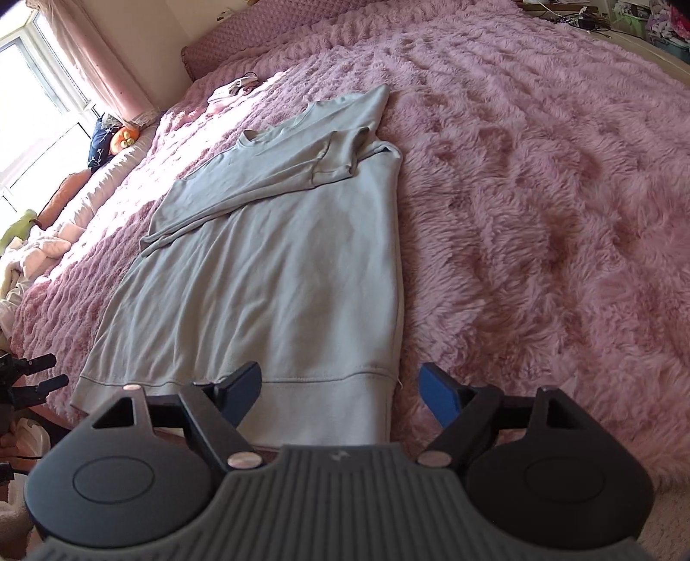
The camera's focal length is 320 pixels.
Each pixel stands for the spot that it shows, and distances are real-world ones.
The distance separating pixel (408, 310) and pixel (532, 281) is roughly 9.0 cm.
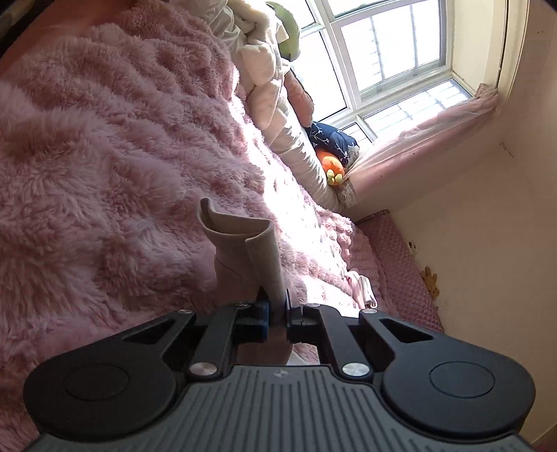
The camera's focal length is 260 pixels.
The distance separating pixel (163, 221) and pixel (172, 31) is roughly 37.1 cm.
